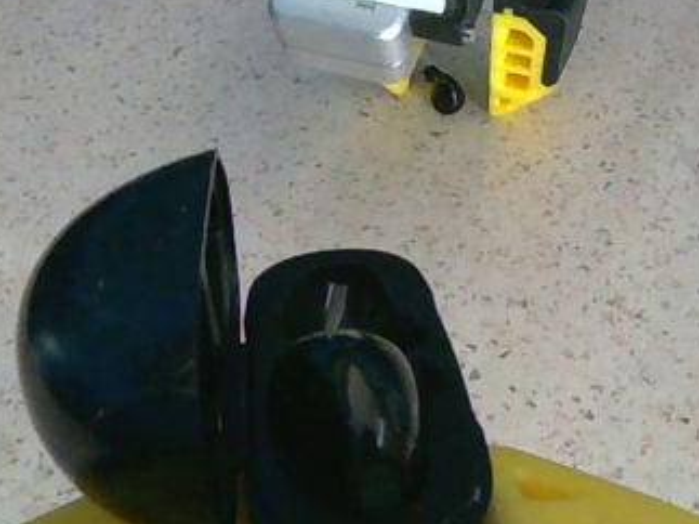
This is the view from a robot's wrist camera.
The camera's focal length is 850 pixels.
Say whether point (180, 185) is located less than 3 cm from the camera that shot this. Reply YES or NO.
NO
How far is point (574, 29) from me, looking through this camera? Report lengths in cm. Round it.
29 cm
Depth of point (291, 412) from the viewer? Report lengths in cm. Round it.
7 cm
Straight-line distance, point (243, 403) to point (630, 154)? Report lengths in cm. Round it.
27 cm
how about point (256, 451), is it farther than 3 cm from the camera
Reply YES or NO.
YES
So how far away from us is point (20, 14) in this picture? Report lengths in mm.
401 mm
